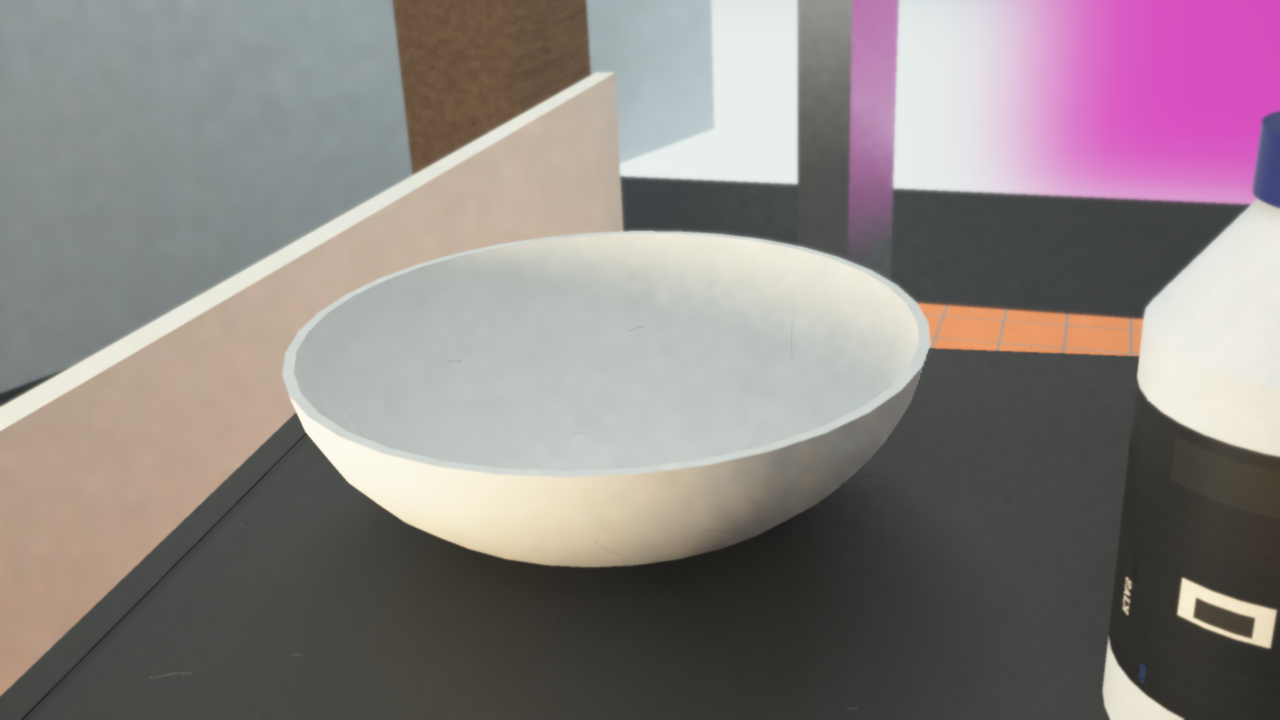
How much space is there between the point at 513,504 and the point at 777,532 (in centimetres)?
9.5

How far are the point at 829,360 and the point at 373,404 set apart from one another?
13.9cm

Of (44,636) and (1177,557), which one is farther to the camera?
(44,636)

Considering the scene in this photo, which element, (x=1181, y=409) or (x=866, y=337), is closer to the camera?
(x=1181, y=409)

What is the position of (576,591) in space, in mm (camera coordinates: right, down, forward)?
(-16, 60, 342)

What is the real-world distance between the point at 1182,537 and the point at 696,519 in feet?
0.34

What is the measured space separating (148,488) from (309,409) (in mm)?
426

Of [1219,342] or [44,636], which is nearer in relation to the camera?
[1219,342]

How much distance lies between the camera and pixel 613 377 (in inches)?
17.33

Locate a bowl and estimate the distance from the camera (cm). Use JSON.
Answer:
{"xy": [608, 391], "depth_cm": 43.7}

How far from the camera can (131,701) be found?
1.009 feet

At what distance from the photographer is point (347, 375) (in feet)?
1.29

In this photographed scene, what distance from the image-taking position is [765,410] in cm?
41.4

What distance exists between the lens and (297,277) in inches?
32.63

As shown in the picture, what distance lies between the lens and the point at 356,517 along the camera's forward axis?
38.3 cm

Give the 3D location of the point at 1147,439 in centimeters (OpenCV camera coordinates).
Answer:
(9.8, 1.5, 25.7)

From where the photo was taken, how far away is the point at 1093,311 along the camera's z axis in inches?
140.98

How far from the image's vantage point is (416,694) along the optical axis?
0.30 meters
